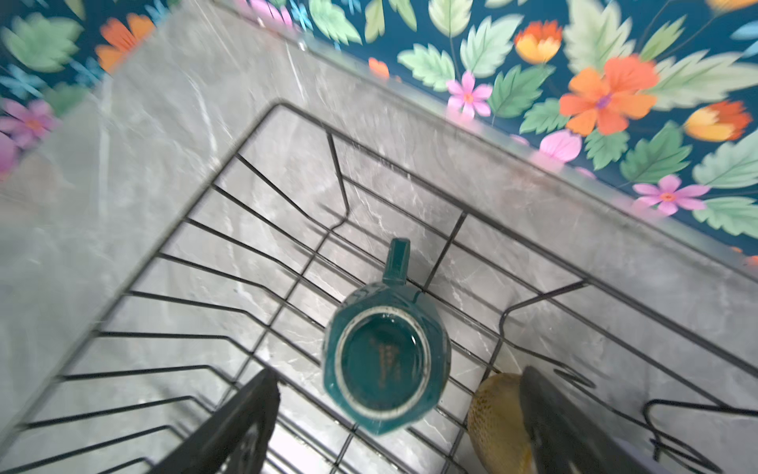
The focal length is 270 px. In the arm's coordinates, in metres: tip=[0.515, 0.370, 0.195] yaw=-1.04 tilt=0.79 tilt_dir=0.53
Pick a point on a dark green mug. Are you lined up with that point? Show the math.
Dark green mug: pixel (385, 359)
Spot straight below the gripper: (394, 366)
Offset right in the picture: about -0.004 m
Offset up in the picture: about 0.003 m
Picture right, in the arm's axes = (cos(yaw), sin(yaw)) = (cos(-1.04), sin(-1.04)) = (0.506, -0.862)
Picture up, in the arm's axes = (-sin(yaw), cos(yaw)) = (0.862, 0.506)
Move = offset right * picture right + offset up * picture up = -0.004 * (0.506, -0.862) + 0.003 * (0.862, 0.506) = (0.001, 0.005) m
Goal = tip + move = (0.515, 0.370) + (0.001, 0.005) = (0.516, 0.375) m
Distance to move = sqrt(0.001^2 + 0.005^2) = 0.005 m
Lined up (within 0.02 m)? 0.005 < 0.02, so yes
